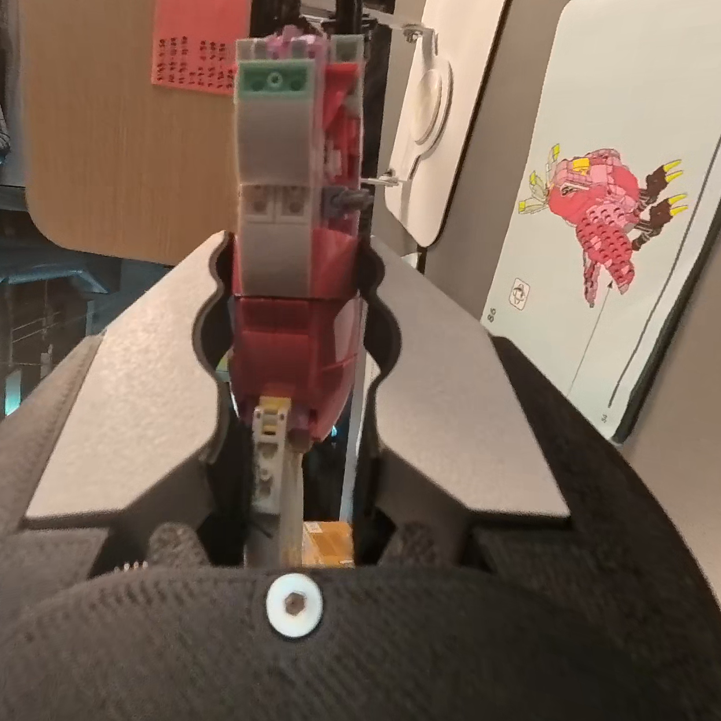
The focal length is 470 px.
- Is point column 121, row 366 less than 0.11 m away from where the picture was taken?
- Yes
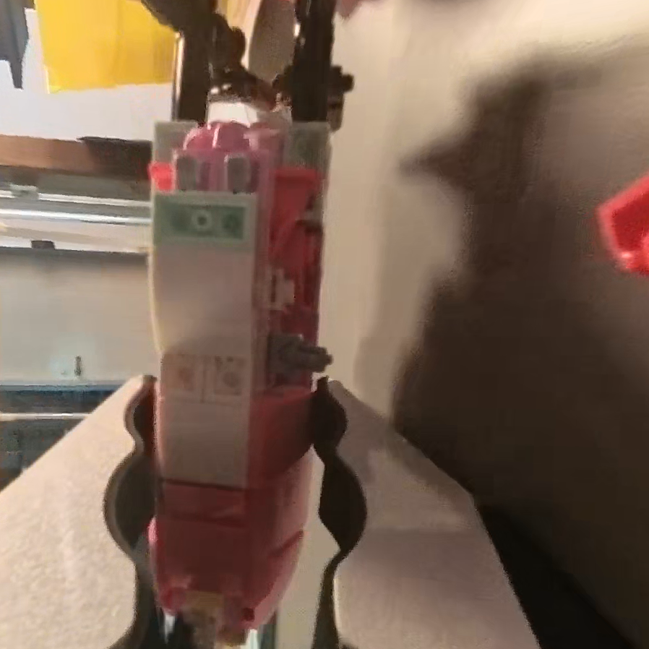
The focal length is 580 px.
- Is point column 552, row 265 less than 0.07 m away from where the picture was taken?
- No
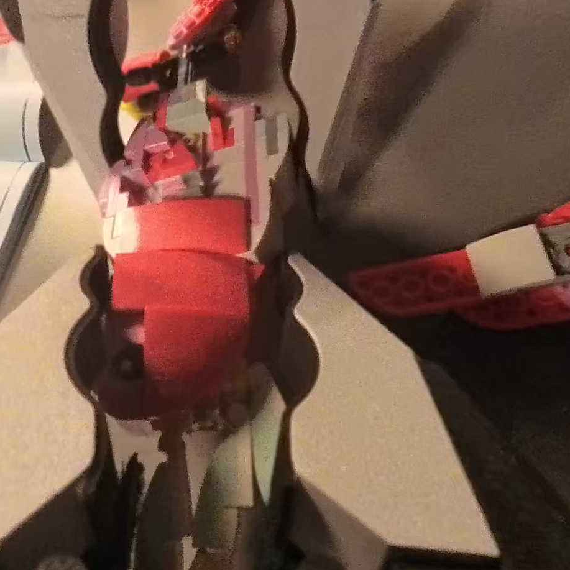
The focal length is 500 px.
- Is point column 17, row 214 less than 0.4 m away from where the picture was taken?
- Yes
